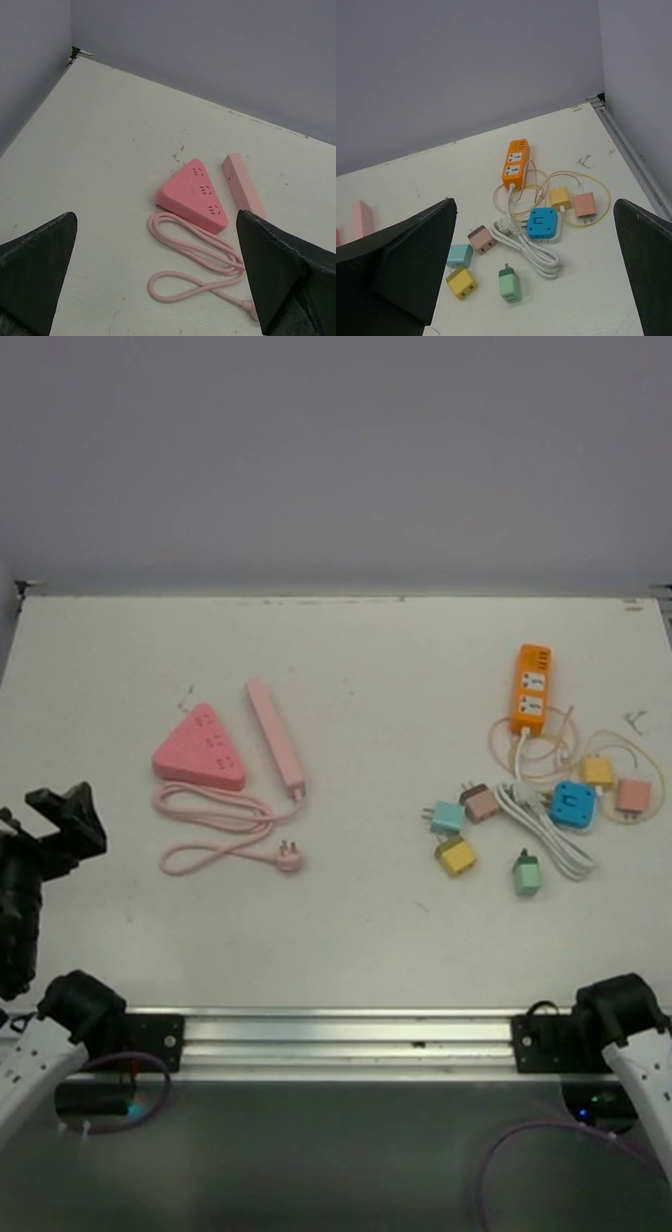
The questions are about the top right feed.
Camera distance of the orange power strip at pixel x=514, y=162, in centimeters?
67.6
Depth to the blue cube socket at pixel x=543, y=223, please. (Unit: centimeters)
53.7
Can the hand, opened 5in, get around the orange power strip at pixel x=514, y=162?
yes
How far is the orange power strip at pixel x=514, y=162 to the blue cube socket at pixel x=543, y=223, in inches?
7.8
